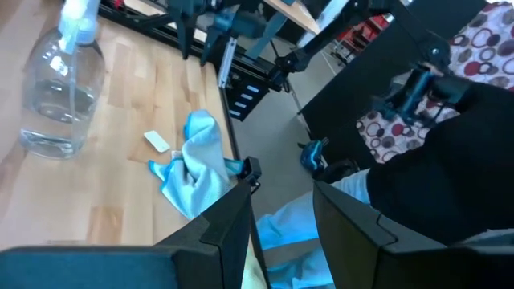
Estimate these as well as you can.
Is the light blue towel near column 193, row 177 on the gripper's right or left side? left
How far do I shift left or right to line up with the bottle? left by 24 centimeters
gripper pushed 82 centimeters where it points... still short of the light blue towel? no
